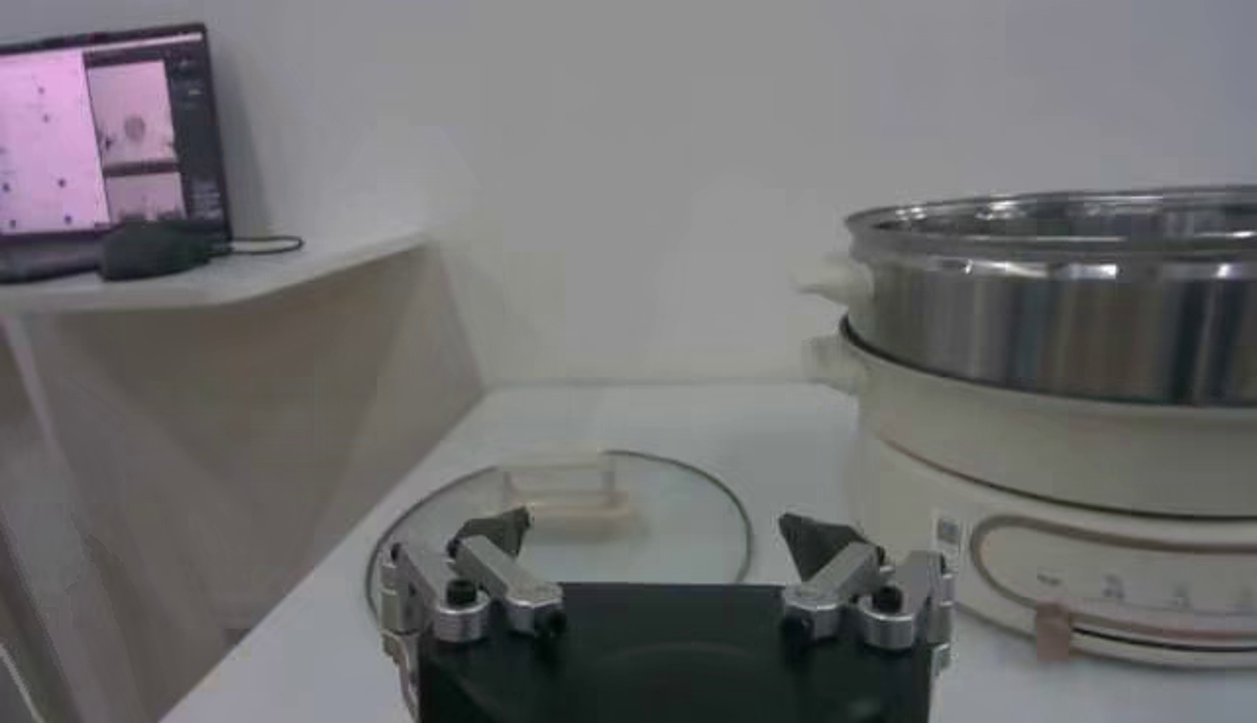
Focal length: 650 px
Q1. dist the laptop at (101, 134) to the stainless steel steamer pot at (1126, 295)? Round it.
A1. Approx. 1.02 m.

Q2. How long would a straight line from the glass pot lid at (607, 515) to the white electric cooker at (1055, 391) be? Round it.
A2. Approx. 0.29 m.

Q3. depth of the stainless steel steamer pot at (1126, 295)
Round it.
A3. Approx. 0.27 m.

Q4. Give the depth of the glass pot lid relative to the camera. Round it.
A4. Approx. 0.47 m.

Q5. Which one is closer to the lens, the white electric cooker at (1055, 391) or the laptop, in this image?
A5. The white electric cooker.

